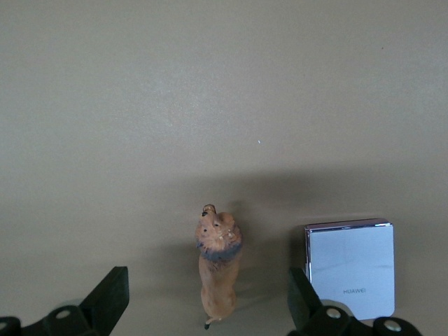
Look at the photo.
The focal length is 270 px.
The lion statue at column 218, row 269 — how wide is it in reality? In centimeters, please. approx. 3.1 centimeters
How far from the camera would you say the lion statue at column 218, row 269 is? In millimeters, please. approx. 192 millimeters
